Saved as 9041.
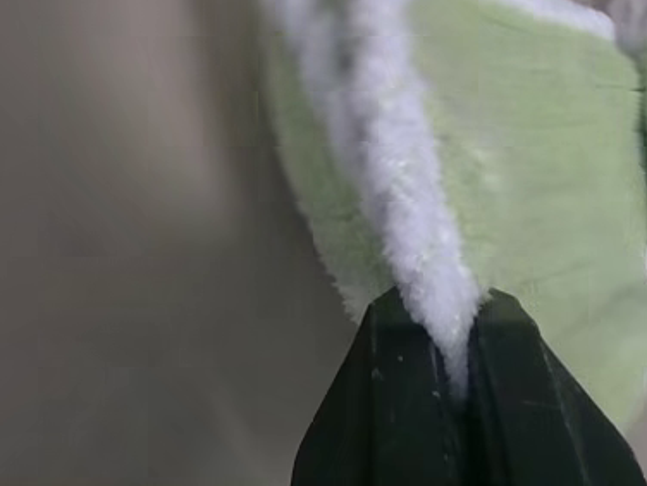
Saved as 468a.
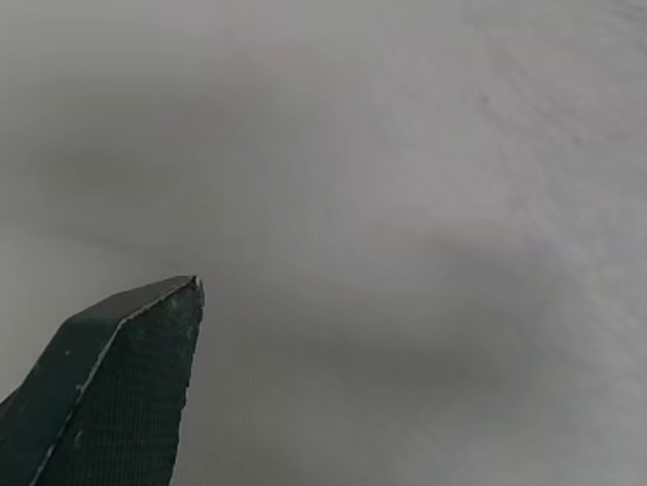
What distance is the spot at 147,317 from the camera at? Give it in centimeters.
8.3
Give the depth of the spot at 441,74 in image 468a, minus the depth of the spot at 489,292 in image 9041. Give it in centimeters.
8.1
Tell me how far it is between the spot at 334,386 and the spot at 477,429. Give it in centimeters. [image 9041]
1.5
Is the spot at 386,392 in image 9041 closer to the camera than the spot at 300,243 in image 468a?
yes
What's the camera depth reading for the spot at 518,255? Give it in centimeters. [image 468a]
13.8
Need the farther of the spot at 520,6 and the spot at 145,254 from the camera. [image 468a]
spot at 520,6
